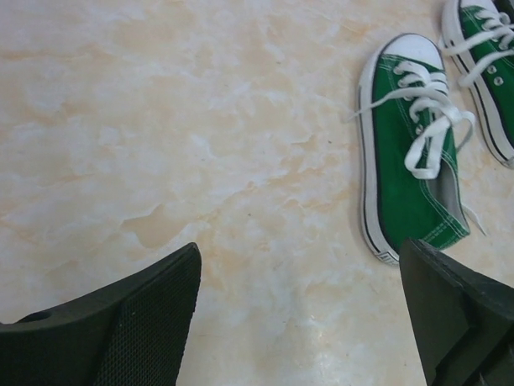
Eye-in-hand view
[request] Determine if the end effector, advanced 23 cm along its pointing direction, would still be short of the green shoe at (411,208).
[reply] No
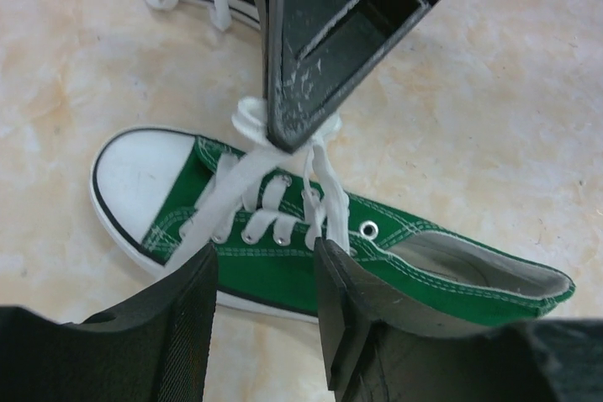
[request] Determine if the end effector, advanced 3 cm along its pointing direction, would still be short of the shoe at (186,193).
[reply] Yes
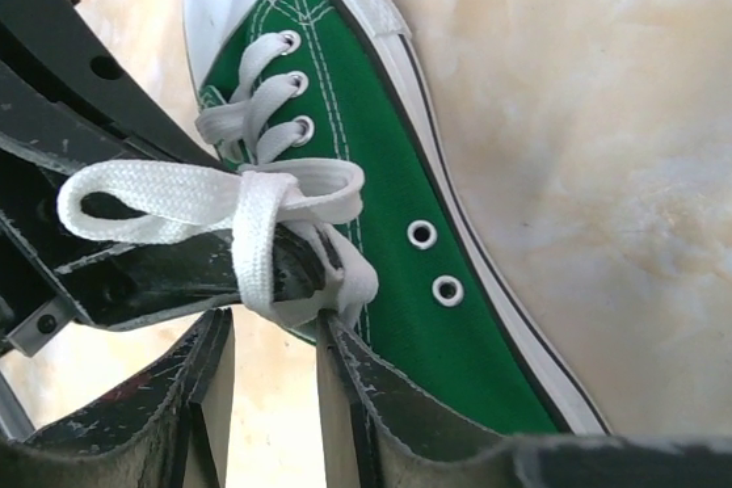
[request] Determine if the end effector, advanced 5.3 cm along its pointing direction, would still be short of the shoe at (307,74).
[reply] Yes
